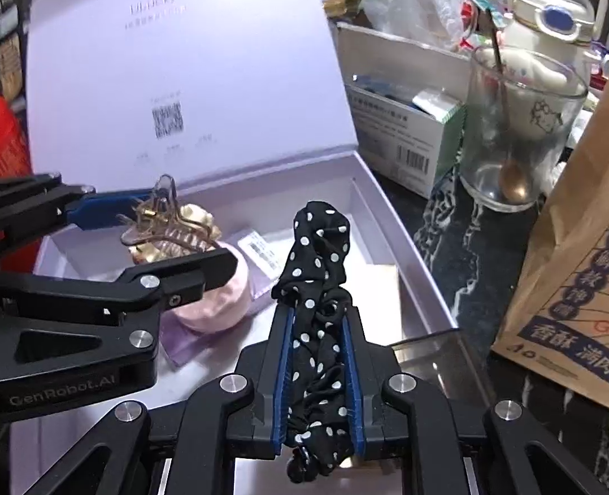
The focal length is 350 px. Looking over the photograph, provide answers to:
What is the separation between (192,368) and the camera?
0.617ft

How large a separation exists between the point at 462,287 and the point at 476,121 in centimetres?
11.5

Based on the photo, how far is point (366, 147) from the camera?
0.267 metres

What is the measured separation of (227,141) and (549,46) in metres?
0.266

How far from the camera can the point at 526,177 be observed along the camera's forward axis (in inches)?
8.33

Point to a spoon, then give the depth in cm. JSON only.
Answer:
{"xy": [516, 183], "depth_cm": 22.0}

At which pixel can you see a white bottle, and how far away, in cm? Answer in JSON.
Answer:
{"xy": [556, 13], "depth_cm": 17.3}

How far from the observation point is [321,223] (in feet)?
0.435

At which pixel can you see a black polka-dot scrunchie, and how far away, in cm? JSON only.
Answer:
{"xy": [316, 279], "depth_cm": 11.9}

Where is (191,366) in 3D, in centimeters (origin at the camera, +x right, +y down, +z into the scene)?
(-6.6, 7.0, 18.9)

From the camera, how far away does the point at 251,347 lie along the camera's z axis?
9.8 cm

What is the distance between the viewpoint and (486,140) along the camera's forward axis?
0.212 metres

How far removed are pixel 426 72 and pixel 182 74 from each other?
164mm

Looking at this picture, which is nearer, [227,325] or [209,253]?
[209,253]

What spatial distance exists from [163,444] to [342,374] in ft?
0.185

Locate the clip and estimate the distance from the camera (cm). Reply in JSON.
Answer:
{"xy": [166, 228], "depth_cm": 15.0}

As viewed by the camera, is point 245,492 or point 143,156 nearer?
point 245,492

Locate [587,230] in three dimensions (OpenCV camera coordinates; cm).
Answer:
(10.4, -0.4, 9.6)

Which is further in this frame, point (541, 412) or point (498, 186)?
point (498, 186)

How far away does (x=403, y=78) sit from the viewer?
0.224 meters

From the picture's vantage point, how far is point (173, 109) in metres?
0.190

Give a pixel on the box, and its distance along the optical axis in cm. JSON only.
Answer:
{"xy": [381, 200], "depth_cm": 18.4}
